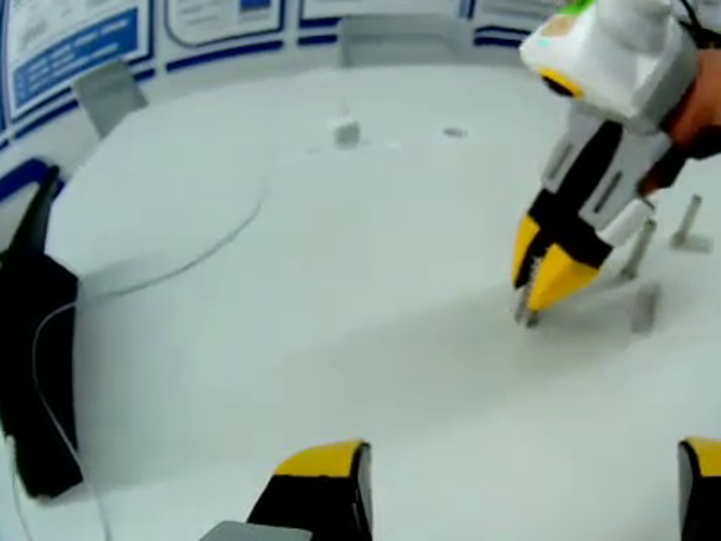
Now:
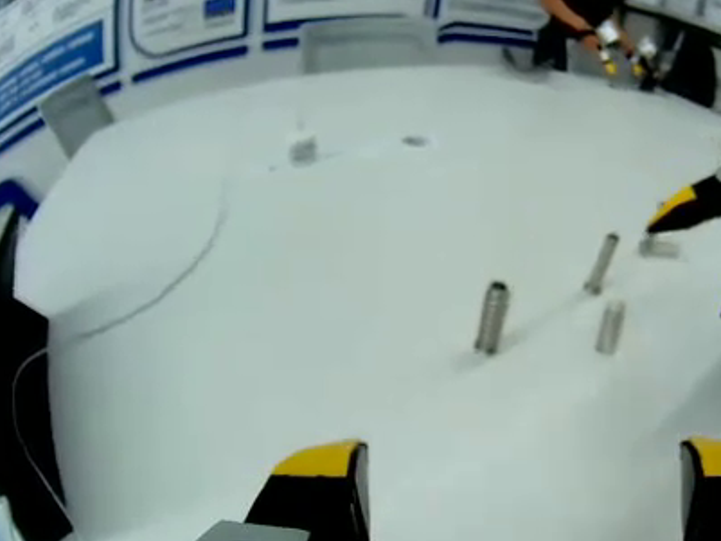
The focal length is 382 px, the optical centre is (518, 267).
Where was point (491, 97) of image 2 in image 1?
[526, 98]
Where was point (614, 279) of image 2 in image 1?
[648, 267]
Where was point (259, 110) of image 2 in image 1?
[296, 99]
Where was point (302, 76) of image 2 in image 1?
[339, 70]
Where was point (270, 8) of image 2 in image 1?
[306, 4]
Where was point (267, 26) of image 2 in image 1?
[302, 22]
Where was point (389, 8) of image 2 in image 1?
[424, 9]
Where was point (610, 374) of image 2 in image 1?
[642, 359]
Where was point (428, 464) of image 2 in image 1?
[458, 435]
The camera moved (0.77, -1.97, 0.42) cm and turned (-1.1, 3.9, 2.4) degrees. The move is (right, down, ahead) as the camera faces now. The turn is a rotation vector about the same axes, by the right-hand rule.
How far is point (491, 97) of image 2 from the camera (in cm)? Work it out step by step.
Match in image 1: (526, 98)
Lens distortion: too large to triangulate
Depth by eye ≈ 80.9 cm
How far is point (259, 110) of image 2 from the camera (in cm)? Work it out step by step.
Match in image 1: (296, 99)
Lens distortion: too large to triangulate
Depth by eye ≈ 56.1 cm
